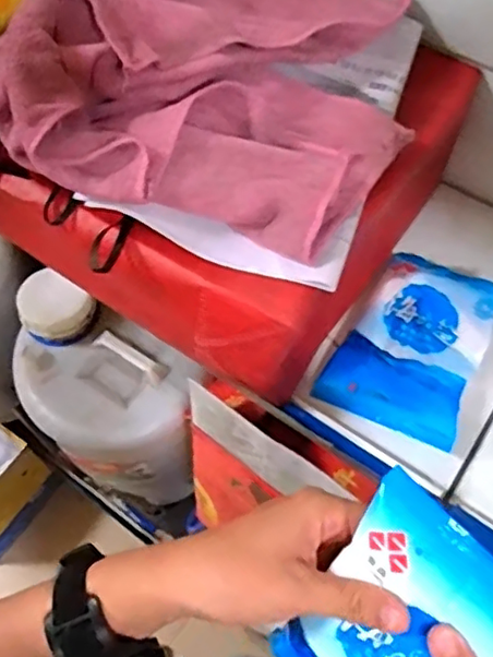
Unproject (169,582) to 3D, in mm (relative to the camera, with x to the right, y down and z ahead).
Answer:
(-41, 135, 347)

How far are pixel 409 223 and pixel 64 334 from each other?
1.496ft

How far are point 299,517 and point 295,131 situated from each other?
277mm

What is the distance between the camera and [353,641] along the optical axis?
0.353 metres

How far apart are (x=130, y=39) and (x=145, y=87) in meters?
0.033

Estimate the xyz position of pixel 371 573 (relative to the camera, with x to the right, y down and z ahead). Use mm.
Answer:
(64, 125, 334)

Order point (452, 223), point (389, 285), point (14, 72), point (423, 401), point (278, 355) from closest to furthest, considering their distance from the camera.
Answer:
point (14, 72)
point (278, 355)
point (423, 401)
point (389, 285)
point (452, 223)

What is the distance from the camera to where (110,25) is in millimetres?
421

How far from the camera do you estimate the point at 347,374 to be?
56.1 cm

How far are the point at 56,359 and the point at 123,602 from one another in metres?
0.547

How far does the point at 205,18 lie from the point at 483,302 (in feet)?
1.066

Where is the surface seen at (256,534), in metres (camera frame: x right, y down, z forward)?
(0.006, 0.110, 0.350)

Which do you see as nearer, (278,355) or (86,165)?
(86,165)

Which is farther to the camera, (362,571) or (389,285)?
(389,285)

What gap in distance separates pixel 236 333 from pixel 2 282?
56.4 cm

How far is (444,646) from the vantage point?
0.316 meters

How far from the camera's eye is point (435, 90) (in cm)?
53.7

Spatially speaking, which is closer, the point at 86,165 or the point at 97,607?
the point at 97,607

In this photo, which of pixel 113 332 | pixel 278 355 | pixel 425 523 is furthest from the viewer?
pixel 113 332

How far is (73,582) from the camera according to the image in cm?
36.0

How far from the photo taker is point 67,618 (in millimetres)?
352

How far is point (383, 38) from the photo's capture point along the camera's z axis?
538 millimetres

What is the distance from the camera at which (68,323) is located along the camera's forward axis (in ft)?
2.726
